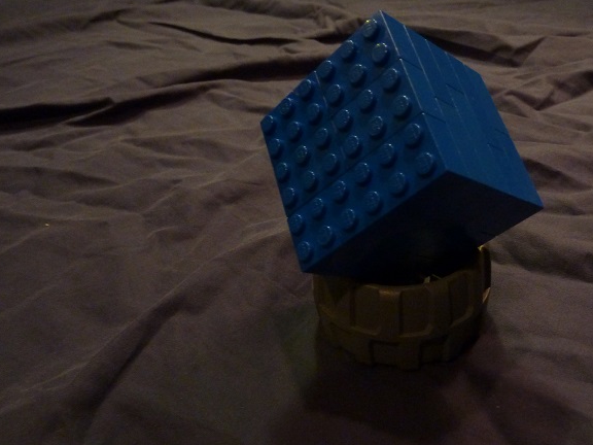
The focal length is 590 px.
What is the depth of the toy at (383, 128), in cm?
16.7
